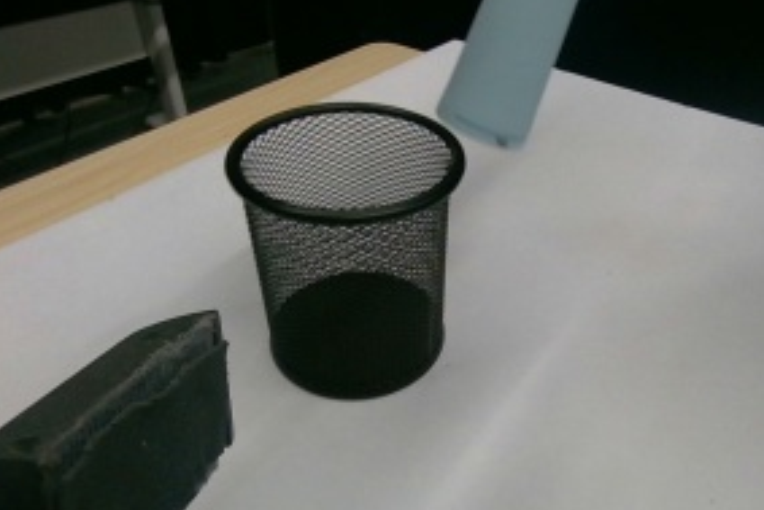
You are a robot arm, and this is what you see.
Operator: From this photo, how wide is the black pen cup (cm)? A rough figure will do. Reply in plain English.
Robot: Maybe 7 cm.
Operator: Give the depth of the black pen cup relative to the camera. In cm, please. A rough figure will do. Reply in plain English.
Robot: 26 cm, roughly.
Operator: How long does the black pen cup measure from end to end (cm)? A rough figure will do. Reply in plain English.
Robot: Looks like 13 cm.
